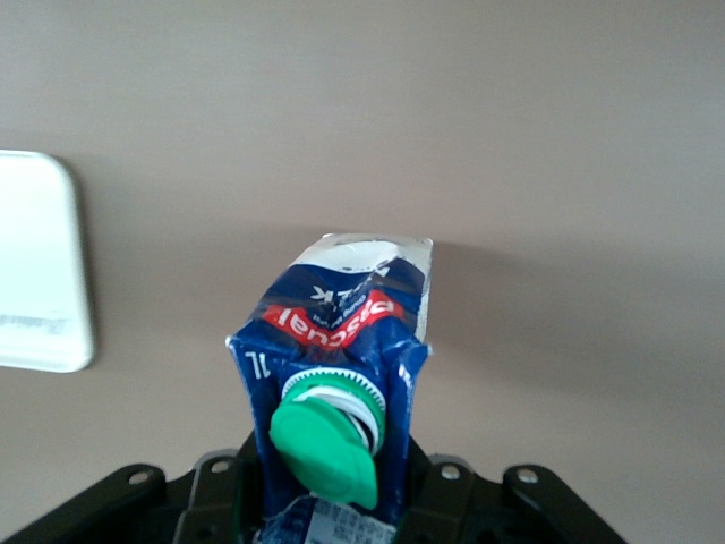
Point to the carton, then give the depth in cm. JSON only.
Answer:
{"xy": [340, 329], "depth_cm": 12.8}

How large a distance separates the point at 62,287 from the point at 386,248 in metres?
0.384

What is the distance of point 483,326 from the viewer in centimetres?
38.0

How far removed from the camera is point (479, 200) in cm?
35.4

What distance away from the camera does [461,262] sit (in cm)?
36.9

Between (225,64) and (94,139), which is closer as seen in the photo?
(225,64)

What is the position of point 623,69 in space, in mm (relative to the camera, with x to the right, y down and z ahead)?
(188, -149, 316)

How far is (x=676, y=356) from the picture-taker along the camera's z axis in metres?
0.363

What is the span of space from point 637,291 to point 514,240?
0.108 m

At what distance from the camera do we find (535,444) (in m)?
0.401

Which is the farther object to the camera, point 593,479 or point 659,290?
point 593,479

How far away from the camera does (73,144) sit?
39.1cm

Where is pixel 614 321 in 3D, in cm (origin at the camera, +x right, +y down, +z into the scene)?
(20.8, 4.0, 36.3)

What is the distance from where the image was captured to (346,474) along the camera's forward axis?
110 mm

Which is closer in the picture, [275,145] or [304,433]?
[304,433]

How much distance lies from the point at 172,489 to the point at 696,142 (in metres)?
0.393

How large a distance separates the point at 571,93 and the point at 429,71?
107 millimetres

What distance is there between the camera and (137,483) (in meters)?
0.107
